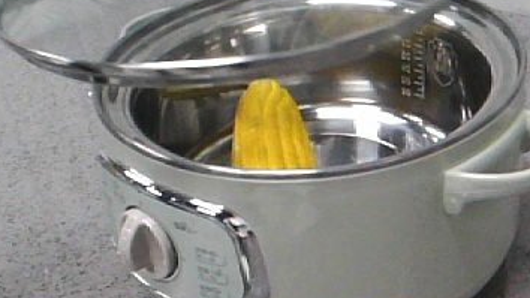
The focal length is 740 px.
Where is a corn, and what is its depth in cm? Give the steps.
Position in the image: (270, 138)
Endpoints: (235, 124), (304, 124)
Size in the image = 304 − 235 = 69 px
Actual size ≈ 4.2 cm
Depth = focal length × actual size ÷ size in the image = 740 × 4.2 ÷ 69 = 45.0 cm
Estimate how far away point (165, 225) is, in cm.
35.5
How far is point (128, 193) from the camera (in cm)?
36.5
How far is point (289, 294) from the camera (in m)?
0.36
